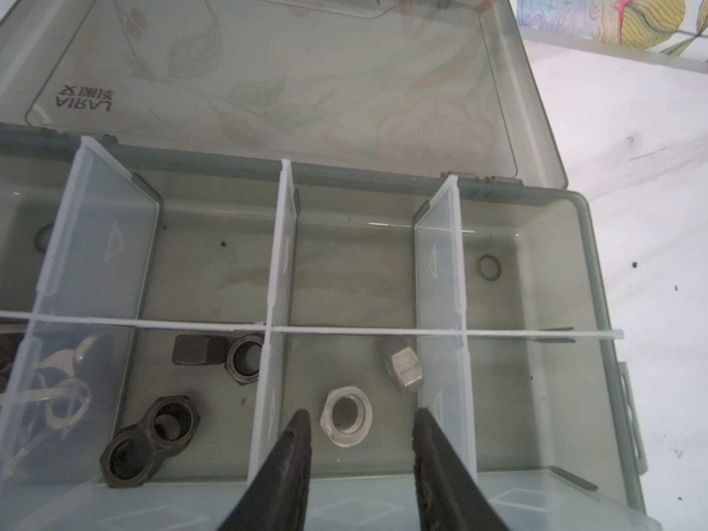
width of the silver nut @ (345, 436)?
0.024 m

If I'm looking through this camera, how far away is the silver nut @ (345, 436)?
0.145 m

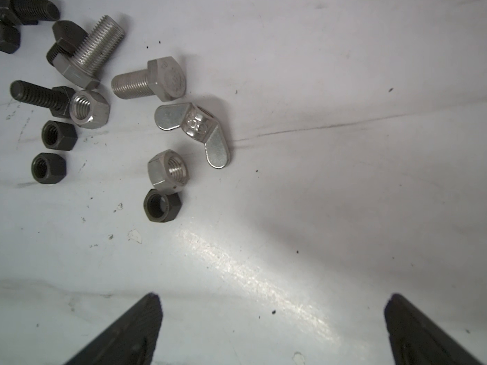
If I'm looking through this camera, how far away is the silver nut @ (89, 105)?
0.177 m

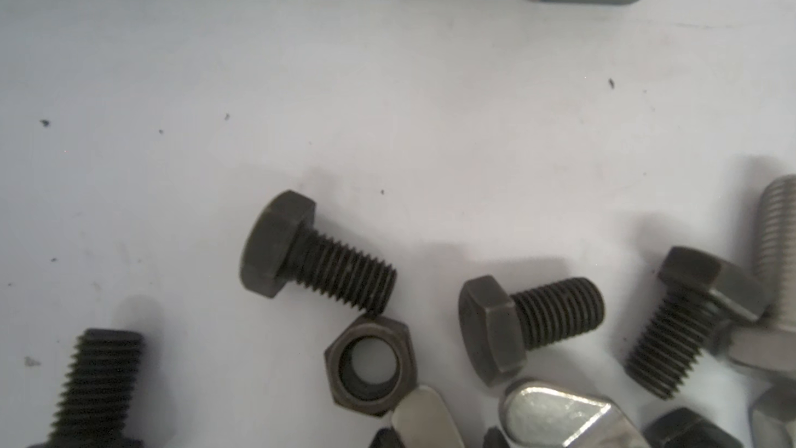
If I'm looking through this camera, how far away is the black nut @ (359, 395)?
0.089 m

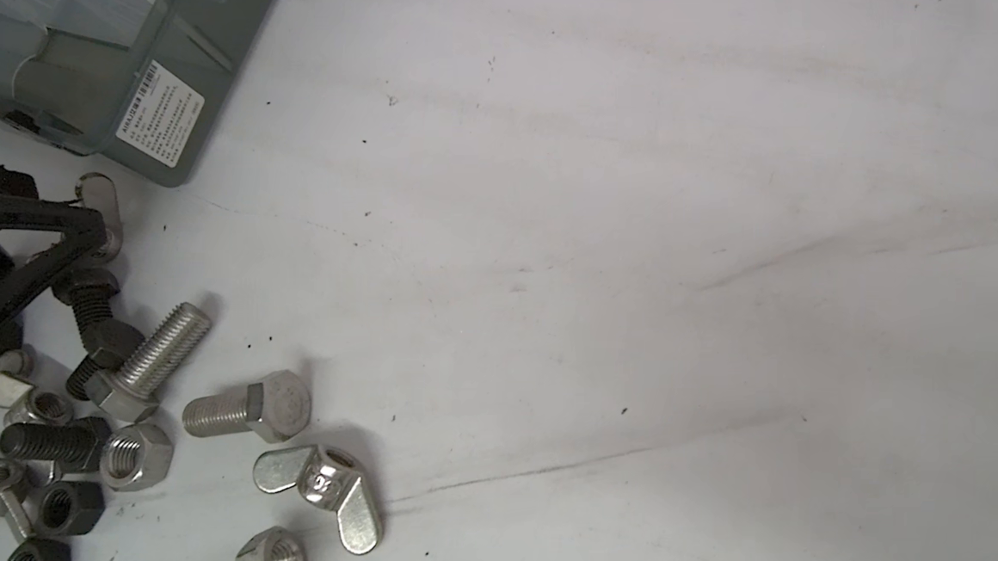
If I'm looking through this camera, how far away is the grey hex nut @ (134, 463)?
0.248 m

